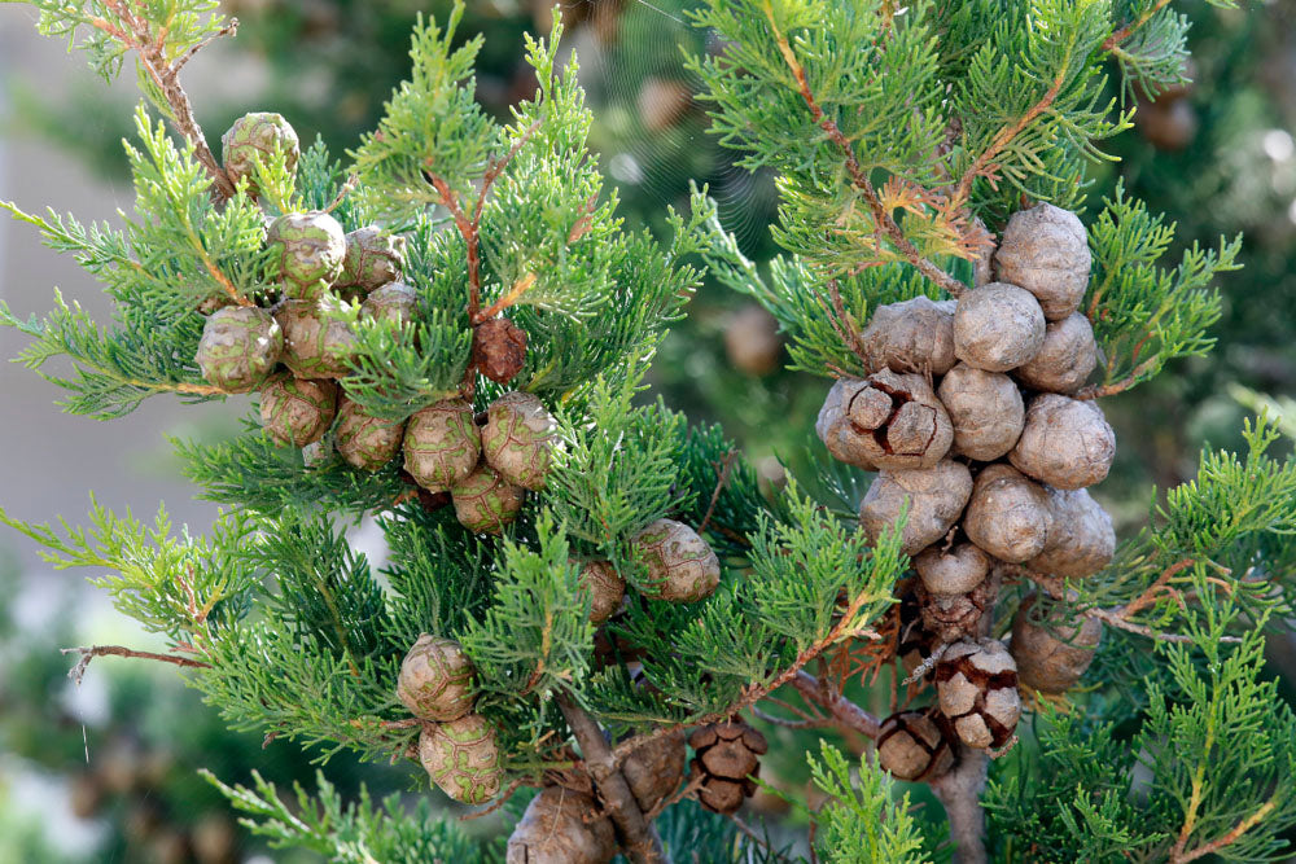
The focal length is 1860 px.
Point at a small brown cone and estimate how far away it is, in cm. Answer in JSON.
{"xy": [1046, 258], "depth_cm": 44.8}
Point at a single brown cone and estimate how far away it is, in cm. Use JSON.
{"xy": [885, 422], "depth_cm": 45.0}
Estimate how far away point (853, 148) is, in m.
0.429
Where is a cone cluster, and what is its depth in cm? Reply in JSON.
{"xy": [984, 479], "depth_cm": 46.5}
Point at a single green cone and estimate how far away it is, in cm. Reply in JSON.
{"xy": [463, 758], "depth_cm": 43.6}
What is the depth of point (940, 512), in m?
0.458
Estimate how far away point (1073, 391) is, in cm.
47.1
